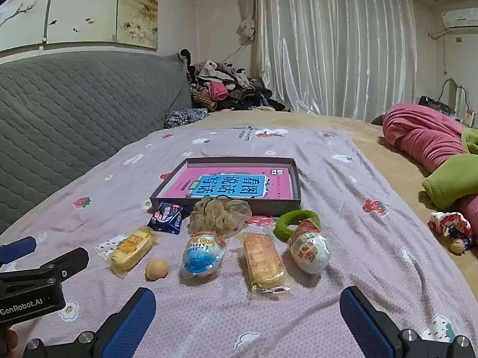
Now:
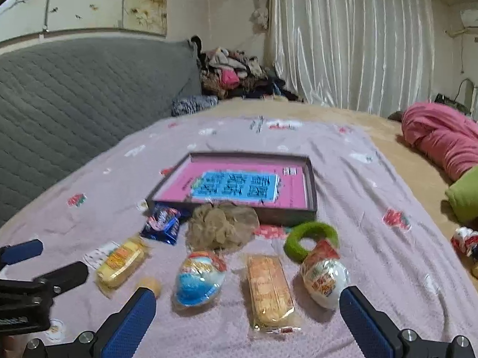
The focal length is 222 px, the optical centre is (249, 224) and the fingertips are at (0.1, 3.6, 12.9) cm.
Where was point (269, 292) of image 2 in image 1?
[263, 259]
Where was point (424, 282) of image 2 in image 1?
[400, 254]
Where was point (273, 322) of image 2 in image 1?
[267, 281]
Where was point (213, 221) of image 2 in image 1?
[212, 210]
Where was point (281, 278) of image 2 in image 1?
[272, 249]
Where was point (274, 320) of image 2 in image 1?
[268, 279]
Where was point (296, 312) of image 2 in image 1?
[286, 275]
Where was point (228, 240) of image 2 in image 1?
[226, 226]
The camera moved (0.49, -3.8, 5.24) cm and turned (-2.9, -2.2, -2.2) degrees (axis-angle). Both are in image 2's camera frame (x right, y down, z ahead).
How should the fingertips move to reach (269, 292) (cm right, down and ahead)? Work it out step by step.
Same point in image 1: (263, 259)
Lens distortion: small
Without the rotation = (263, 259) rotated by (2.9, 2.2, 2.2) degrees = (270, 248)
Parallax in y = 248 - 292 = -44 px
Pixels from centre = 248 - 224 = 24 px
Depth = (focal length * move down - pixels from centre * move ahead) / parallax = (222 * (-3.8) - 24 * 5.24) / (-44) = (-843.6 - 125.76) / (-44) = -969.36 / (-44) = 22.0 cm
Right of the camera ~ 2.1 cm
Down from the camera ~ 6.9 cm
From the fingertips = (right, down, depth) - fingertips = (2.1, 6.9, 22.0) - (0.1, 3.6, 12.9) = (2.0, 3.3, 9.1) cm
Is that point where the fingertips would close? no
